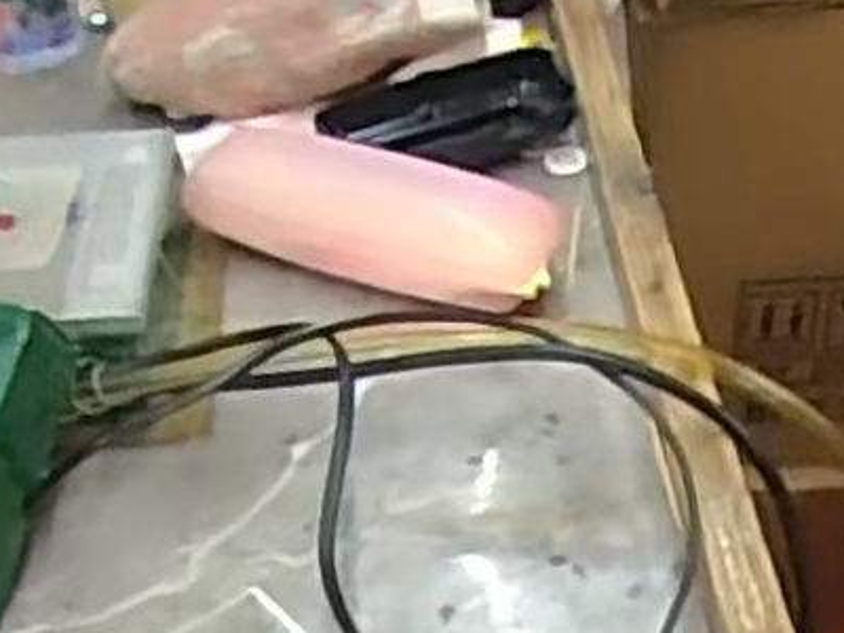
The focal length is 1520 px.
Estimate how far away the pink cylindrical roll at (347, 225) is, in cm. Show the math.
Opposite edges: (179, 143), (558, 250)
Real span ~ 15.6 cm
Span in pixels = sqrt((558 - 179)**2 + (250 - 143)**2) = 394 px
Distance = focal length * real span / span in pixels = 1520 * 15.6 / 394 = 60.2 cm
